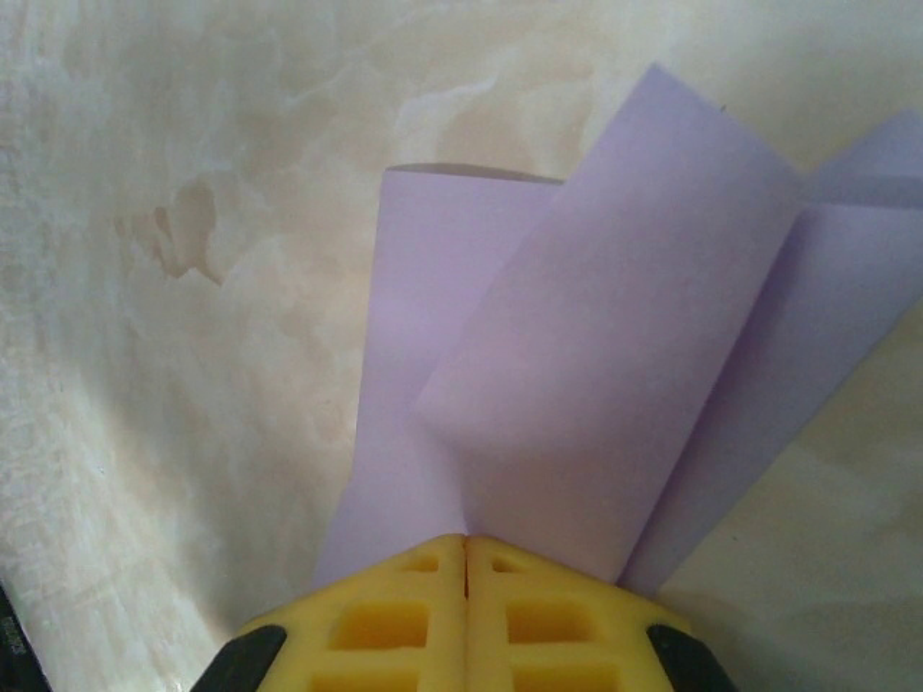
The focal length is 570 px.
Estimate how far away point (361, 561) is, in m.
0.115
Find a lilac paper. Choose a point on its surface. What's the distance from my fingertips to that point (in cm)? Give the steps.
Where the fingertips would meet: pixel (465, 566), depth ~ 9.3 cm
Lilac paper: pixel (568, 392), depth ~ 7.5 cm
Forward = object depth - fingertip depth = 7.5 - 9.3 = -1.8 cm
Right of the fingertips ~ 1.3 cm
Down from the fingertips ~ -3.0 cm
Distance = sqrt(forward**2 + right**2 + down**2) = sqrt((-1.8)**2 + 1.3**2 + (-3.0)**2) = 3.7 cm
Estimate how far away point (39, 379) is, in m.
0.287
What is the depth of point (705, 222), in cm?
6.1
